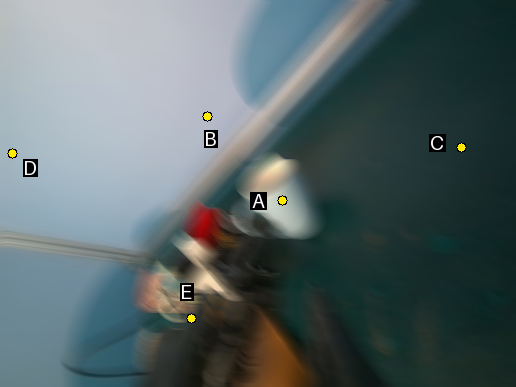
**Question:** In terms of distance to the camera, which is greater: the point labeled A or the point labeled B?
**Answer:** The point labeled B

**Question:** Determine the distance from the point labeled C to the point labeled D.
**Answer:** 806 mm

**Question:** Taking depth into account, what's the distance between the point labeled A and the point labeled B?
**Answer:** 282 mm

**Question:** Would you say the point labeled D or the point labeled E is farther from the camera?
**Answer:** The point labeled D

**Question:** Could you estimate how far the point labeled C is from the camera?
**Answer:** 250 mm

